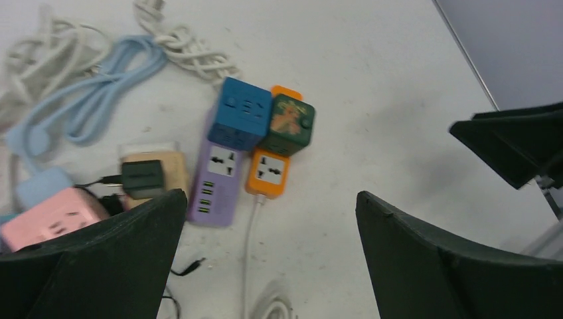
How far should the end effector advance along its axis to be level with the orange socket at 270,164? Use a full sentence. Along the tool axis, the orange socket at 270,164 sits beyond the tool tip by 15.9 cm.
